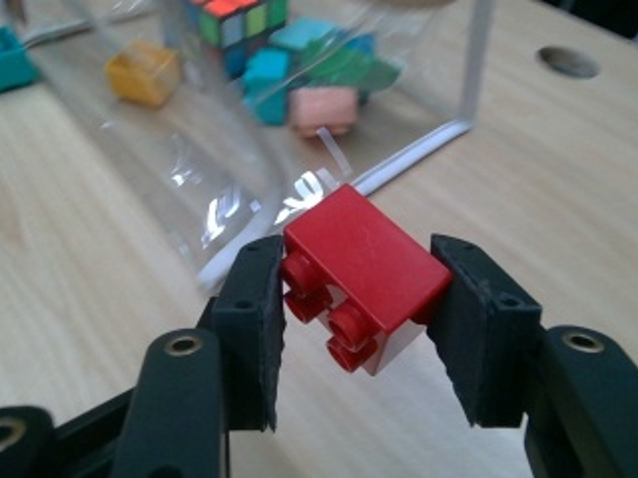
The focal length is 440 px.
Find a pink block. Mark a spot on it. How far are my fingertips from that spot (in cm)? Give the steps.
Where the fingertips would meet: at (354, 264), depth ≈ 11.2 cm
Pink block: at (321, 106), depth ≈ 23.5 cm
Forward = object depth - fingertip depth = 23.5 - 11.2 = 12.3 cm
Right of the fingertips ≈ -0.8 cm
Down from the fingertips ≈ -7.8 cm
Distance = sqrt(forward^2 + right^2 + down^2) = sqrt(12.3^2 + (-0.8)^2 + (-7.8)^2) = 14.6 cm
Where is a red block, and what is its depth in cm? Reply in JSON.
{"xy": [365, 281], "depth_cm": 7.5}
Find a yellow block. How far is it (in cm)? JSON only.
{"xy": [142, 70], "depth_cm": 25.3}
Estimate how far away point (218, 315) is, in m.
0.068
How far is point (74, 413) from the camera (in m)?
0.157
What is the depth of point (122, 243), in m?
0.204
